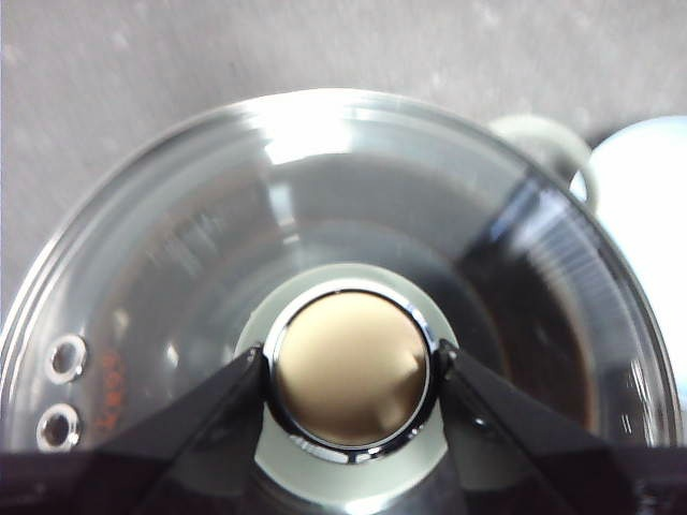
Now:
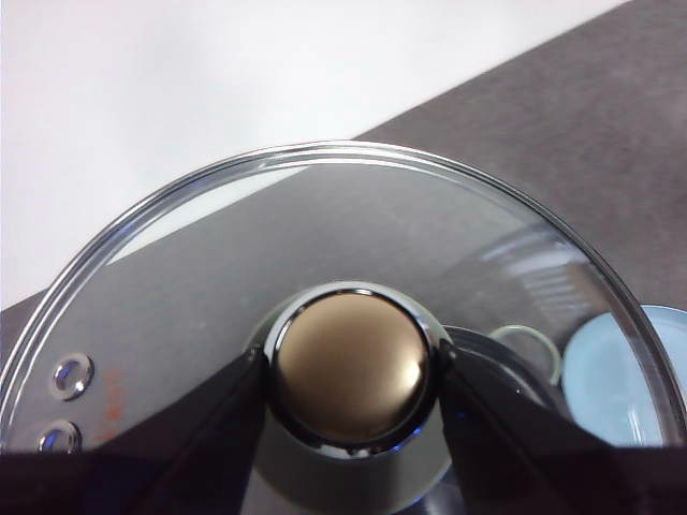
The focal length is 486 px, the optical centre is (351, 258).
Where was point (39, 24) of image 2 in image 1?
out of view
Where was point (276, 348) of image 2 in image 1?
moved
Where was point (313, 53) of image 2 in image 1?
out of view
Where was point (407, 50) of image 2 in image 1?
out of view
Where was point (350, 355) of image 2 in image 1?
moved
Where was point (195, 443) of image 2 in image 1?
on the gripper
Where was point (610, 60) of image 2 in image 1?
out of view
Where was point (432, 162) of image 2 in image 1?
moved
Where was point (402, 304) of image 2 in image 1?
moved
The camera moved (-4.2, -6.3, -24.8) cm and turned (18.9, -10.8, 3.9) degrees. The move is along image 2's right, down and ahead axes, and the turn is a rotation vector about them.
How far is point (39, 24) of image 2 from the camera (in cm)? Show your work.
Same point in image 1: out of view, so can't triangulate
Estimated depth ≈ 50.5 cm
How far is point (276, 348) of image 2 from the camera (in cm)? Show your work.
Same point in image 1: it moved, so can't triangulate
Estimated depth ≈ 11.7 cm
